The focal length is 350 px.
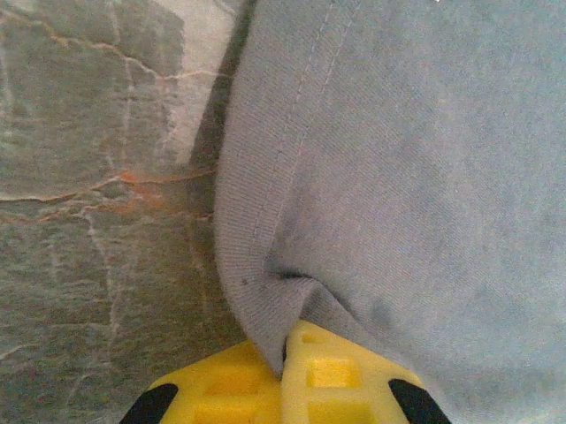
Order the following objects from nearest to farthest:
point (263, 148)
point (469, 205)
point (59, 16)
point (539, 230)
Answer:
1. point (59, 16)
2. point (263, 148)
3. point (469, 205)
4. point (539, 230)

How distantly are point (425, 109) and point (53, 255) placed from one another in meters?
0.093

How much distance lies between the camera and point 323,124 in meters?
0.081

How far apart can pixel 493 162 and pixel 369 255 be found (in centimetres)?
5.3

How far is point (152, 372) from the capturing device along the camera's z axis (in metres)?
0.084

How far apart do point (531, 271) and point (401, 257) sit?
72 mm

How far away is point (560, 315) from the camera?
0.157 meters

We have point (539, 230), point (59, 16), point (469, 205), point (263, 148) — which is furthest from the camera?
point (539, 230)

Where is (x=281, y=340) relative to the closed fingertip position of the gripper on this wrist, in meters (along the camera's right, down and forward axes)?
(-0.001, -0.005, -0.013)

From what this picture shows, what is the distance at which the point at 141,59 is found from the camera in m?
0.061

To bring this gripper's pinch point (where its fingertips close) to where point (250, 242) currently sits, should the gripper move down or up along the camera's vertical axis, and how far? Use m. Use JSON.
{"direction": "up", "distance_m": 0.028}

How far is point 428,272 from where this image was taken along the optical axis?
0.365 feet

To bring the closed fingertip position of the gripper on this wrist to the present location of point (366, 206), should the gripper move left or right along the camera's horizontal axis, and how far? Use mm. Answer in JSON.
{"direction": "right", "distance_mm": 22}

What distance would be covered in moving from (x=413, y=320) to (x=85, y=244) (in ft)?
0.327

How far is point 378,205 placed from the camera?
9.5 cm

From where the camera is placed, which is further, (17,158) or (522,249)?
(522,249)

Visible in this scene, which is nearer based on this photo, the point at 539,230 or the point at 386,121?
the point at 386,121

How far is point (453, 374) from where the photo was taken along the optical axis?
13.7 centimetres

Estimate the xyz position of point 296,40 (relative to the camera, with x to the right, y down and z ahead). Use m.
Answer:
(0.004, -0.036, 0.072)

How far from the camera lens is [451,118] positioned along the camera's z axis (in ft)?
0.319

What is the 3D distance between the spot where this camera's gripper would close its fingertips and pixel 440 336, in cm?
6.6

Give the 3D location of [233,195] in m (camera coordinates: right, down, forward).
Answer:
(-0.010, -0.004, 0.074)

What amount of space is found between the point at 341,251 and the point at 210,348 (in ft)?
0.140

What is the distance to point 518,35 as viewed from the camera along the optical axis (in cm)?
9.9

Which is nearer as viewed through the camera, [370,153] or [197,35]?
[197,35]

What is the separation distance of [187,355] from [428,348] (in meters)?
0.086

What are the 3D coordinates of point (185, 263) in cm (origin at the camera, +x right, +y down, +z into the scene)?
(-2.1, 1.1, 7.8)
